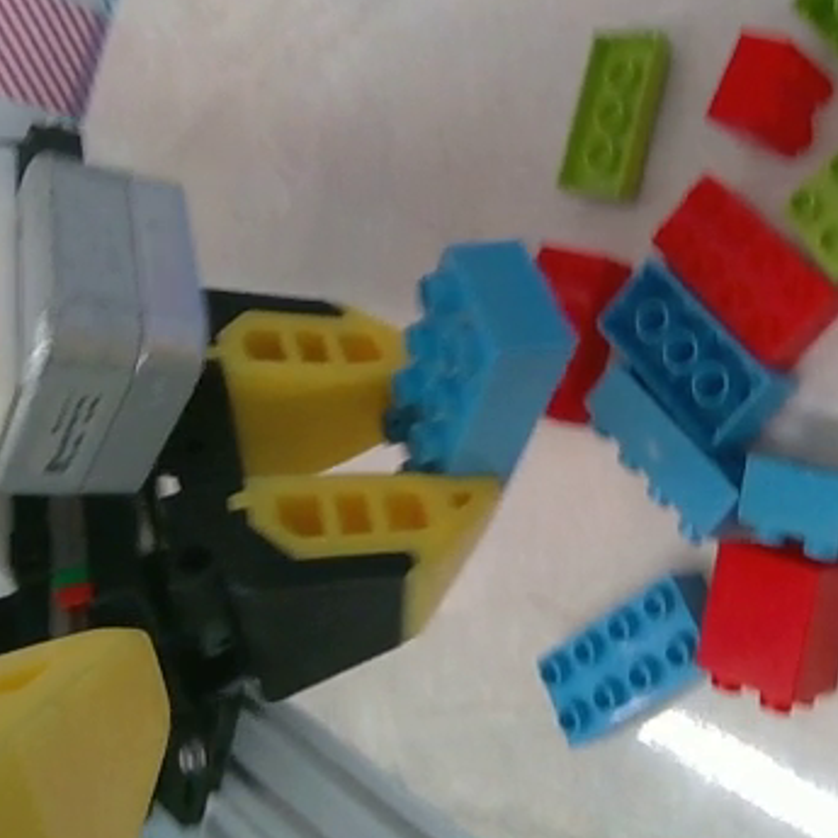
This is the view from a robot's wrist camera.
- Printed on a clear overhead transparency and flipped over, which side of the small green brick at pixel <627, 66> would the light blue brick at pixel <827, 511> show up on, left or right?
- left
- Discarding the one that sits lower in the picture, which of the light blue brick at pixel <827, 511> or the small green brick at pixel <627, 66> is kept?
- the small green brick
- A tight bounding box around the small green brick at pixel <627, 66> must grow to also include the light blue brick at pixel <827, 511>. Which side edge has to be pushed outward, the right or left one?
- right
